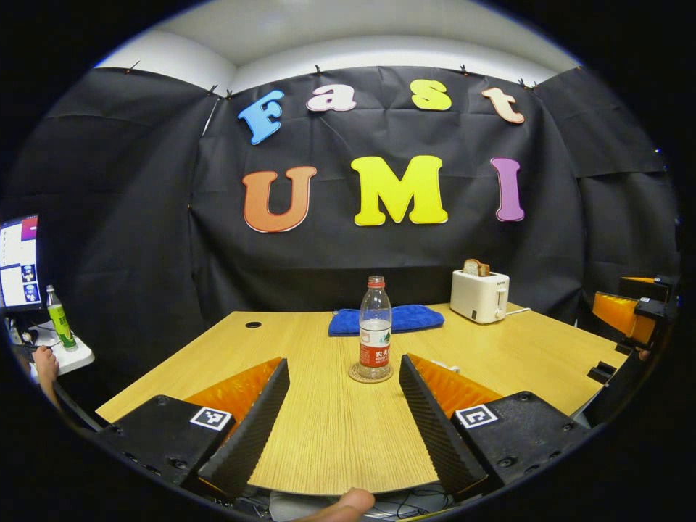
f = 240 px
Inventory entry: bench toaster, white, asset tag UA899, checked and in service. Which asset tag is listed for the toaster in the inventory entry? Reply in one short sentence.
The toaster's asset tag is UA899.
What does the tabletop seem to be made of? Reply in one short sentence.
It seems to be made of wood or a wood-look laminate.
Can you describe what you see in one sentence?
Between my gripper's jaws I see a table with a plastic bottle on a round coaster, a blue cloth and a white toaster holding bread, in front of a black backdrop with colourful letters spelling "Fast UMI".
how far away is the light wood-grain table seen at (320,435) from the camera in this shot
22.7 cm
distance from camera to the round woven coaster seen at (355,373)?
39.4 cm
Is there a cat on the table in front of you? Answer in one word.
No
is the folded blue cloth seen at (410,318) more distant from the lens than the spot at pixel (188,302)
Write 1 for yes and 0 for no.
0
